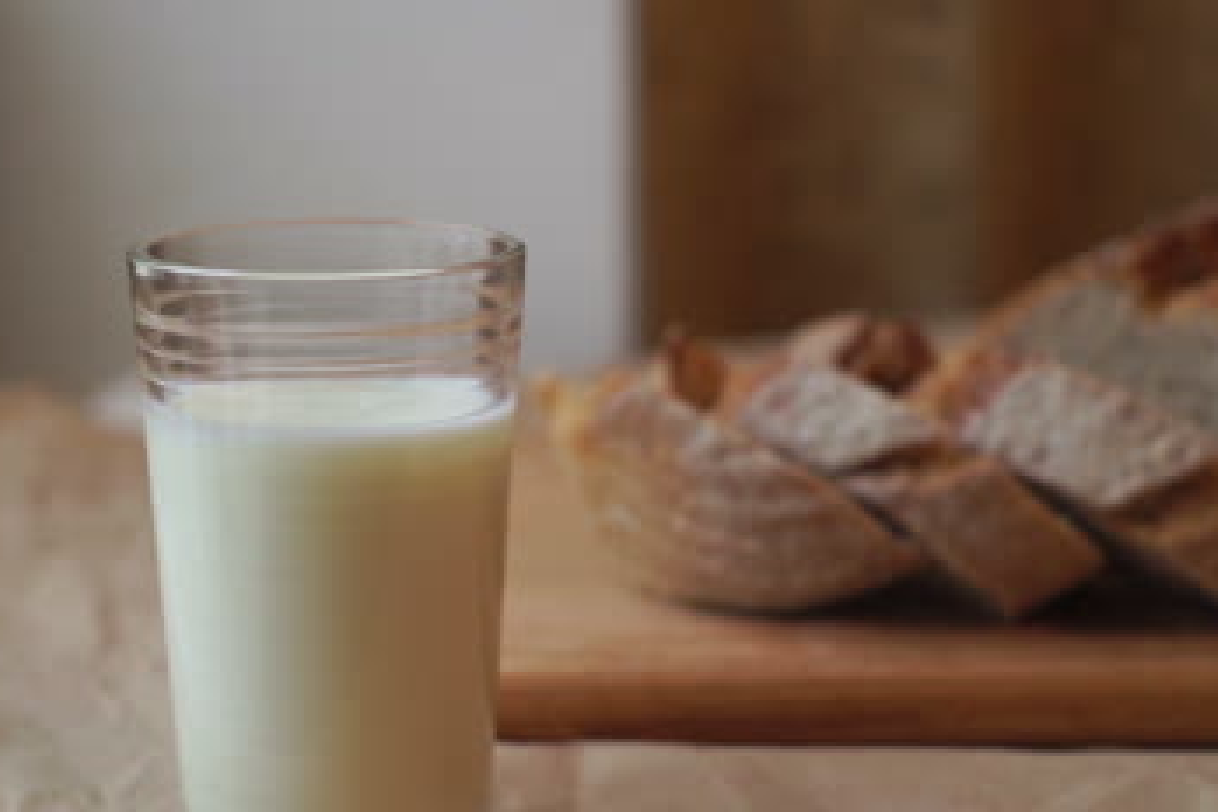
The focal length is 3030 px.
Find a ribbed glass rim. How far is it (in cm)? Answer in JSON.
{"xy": [204, 271], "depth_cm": 54.8}
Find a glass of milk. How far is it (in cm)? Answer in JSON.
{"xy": [334, 537], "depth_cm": 55.2}
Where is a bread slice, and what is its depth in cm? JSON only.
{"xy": [1142, 481], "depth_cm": 68.7}
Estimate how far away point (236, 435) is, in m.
0.548
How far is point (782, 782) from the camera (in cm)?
62.5
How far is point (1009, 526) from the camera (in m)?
0.689
